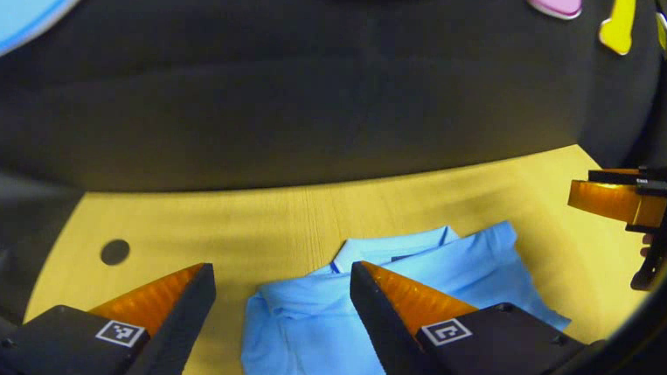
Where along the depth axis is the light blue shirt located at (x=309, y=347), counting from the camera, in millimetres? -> 252
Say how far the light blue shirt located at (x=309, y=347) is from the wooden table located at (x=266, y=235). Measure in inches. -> 7.2
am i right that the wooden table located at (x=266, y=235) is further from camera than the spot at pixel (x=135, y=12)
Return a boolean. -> True
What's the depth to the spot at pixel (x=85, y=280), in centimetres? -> 26.6
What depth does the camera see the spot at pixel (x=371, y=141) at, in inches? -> 13.1
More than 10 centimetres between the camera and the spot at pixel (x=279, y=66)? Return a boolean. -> True
